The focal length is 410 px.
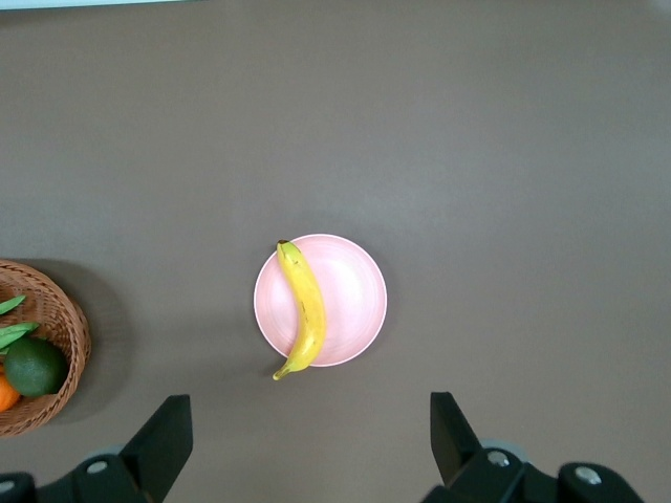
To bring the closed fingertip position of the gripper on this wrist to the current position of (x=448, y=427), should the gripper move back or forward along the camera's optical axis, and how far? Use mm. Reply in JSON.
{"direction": "back", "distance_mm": 41}

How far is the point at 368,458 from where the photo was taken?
2.076ft

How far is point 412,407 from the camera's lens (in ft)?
2.073

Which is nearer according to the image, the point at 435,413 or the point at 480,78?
the point at 435,413

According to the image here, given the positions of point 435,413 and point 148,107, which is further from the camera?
point 148,107

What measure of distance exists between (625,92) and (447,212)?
1.105 feet

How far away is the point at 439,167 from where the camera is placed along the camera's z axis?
24.58 inches

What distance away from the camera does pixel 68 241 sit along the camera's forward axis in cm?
61.5

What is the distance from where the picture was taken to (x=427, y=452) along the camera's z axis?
0.634 m

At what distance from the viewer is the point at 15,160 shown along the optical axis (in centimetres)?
61.1

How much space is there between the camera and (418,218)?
626mm

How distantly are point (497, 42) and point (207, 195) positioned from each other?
506 millimetres

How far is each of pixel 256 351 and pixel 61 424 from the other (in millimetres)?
322

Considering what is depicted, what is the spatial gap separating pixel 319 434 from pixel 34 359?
416 mm

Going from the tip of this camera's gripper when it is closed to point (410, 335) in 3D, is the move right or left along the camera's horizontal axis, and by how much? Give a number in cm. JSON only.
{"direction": "right", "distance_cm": 12.3}

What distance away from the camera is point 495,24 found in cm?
62.1

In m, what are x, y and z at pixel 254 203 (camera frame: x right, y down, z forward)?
(-0.128, -0.075, 0.620)

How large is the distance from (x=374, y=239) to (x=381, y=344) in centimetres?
16.3

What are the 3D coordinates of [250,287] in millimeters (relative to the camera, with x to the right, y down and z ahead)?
(-135, 53, 623)

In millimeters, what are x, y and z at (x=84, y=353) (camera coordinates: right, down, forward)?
(-355, 141, 562)

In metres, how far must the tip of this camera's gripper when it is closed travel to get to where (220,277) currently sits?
0.488

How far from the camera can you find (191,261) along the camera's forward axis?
2.034ft

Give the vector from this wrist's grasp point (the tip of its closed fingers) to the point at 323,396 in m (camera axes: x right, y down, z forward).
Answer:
(-0.012, 0.163, 0.465)

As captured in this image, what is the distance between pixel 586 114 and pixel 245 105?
20.79 inches
